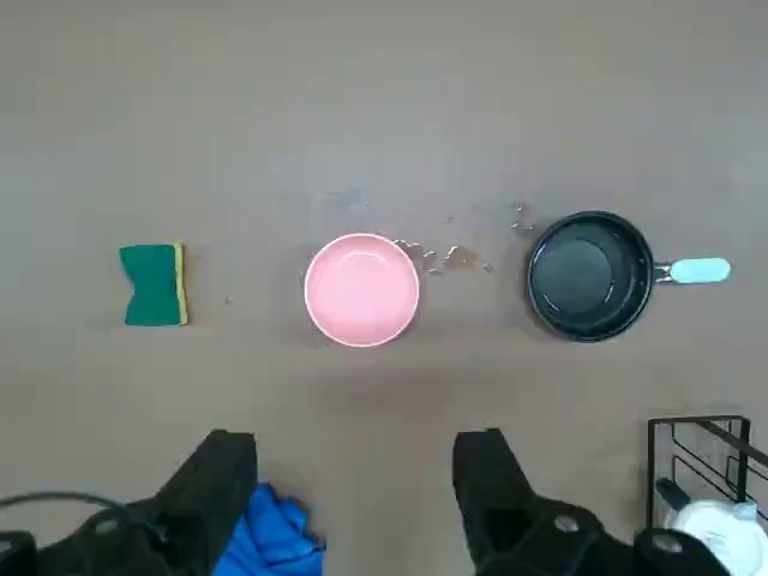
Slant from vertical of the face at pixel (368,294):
89°
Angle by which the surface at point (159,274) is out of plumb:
88°
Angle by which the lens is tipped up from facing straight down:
6°
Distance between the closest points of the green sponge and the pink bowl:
160mm
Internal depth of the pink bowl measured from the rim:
30mm
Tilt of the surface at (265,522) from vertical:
78°
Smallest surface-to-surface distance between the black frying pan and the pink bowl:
138mm
